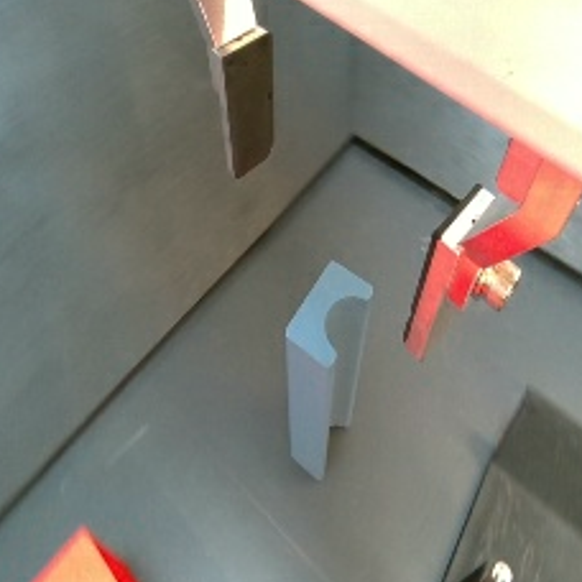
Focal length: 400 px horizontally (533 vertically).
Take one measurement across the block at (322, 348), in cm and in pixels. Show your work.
True span: about 10.1 cm
Edges: (303, 465), (337, 264)
Span in pixels = sqrt((337 - 303)^2 + (465 - 264)^2) = 204 px
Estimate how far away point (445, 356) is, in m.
0.281
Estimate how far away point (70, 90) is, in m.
0.243
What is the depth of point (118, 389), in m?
0.268
